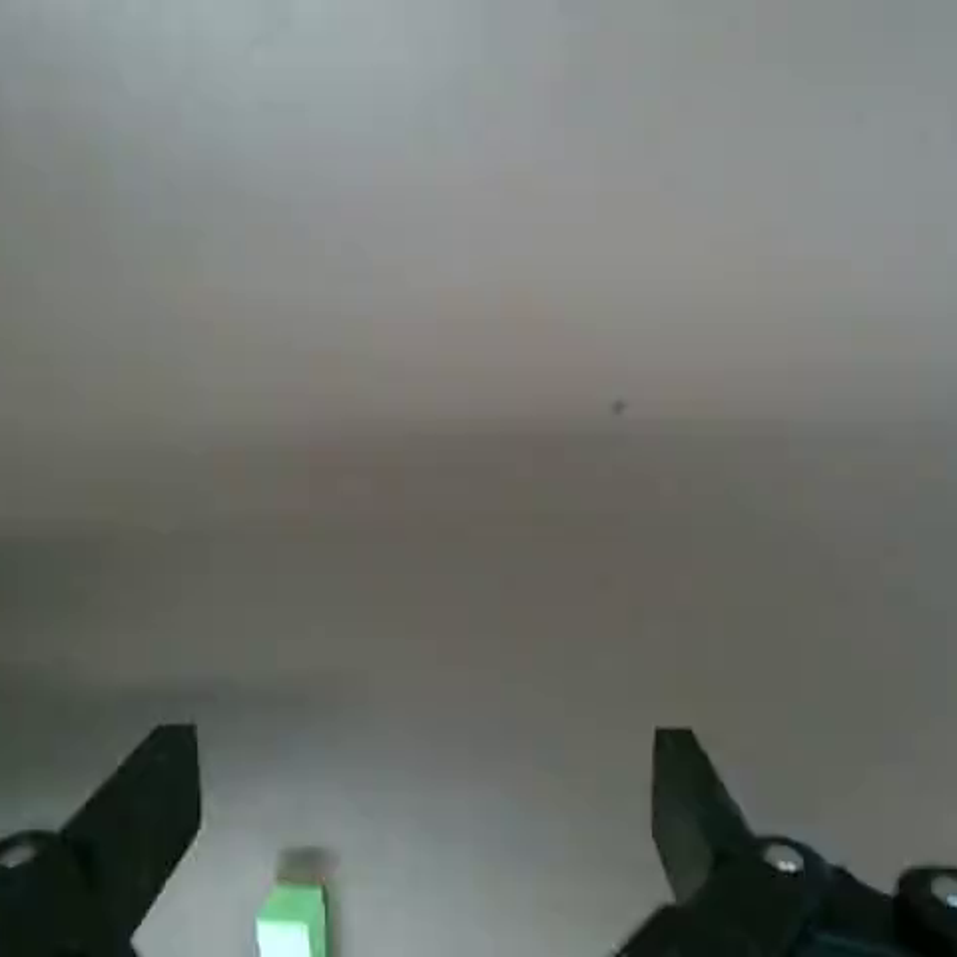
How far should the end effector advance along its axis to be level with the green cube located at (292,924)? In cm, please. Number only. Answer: 12.0
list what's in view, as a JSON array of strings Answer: ["left black gripper finger", "right black gripper finger", "green block", "grey surface", "small dark speck"]
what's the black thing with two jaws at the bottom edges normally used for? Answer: Grasping and holding objects
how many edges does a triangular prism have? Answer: A triangular prism has nine edges.
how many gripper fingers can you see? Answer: Two gripper fingers
